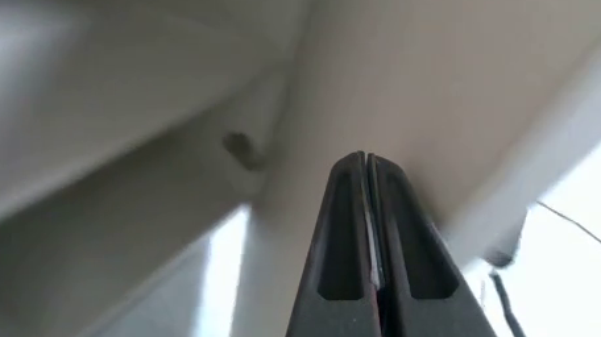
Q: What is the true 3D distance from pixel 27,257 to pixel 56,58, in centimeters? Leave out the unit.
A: 26.4
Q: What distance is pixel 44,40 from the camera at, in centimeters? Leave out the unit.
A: 41.1
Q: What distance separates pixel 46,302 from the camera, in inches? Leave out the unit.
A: 20.0
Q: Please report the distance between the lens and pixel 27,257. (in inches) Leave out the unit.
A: 20.8
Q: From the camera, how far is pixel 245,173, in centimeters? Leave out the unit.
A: 63.1
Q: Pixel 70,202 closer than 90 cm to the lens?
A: Yes
